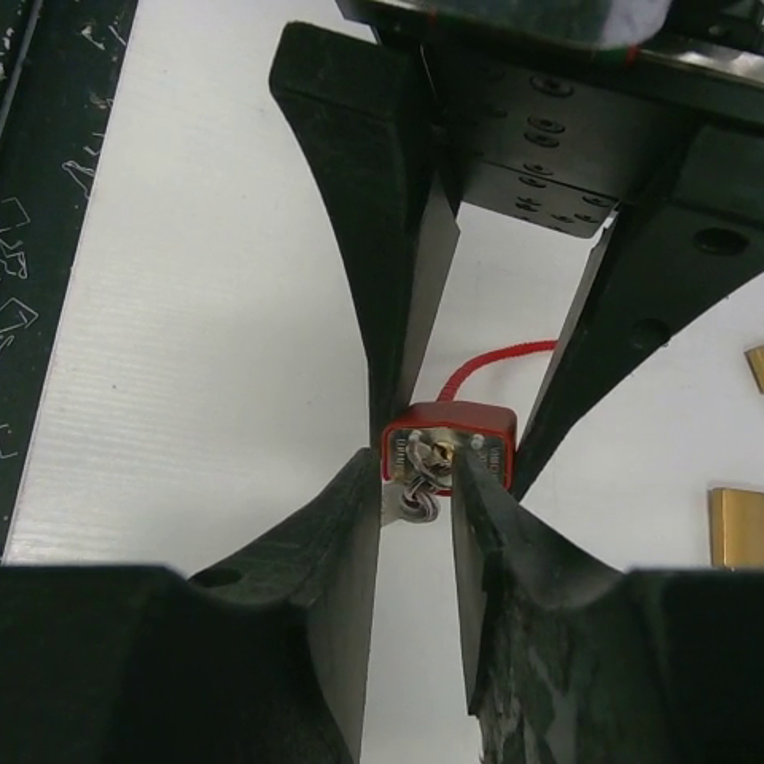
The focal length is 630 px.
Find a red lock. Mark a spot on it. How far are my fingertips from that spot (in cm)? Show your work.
Where the fingertips would meet: at (415, 467), depth ≈ 14.9 cm
Red lock: at (420, 441), depth ≈ 16.2 cm
Ahead = object depth - fingertip depth = 16.2 - 14.9 = 1.3 cm
Right of the fingertips ≈ 0.1 cm
Down from the fingertips ≈ -0.5 cm
Distance = √(ahead² + right² + down²) = √(1.3² + 0.1² + (-0.5)²) = 1.4 cm
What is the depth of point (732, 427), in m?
0.390
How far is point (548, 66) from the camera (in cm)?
8.7
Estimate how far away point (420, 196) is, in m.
0.119
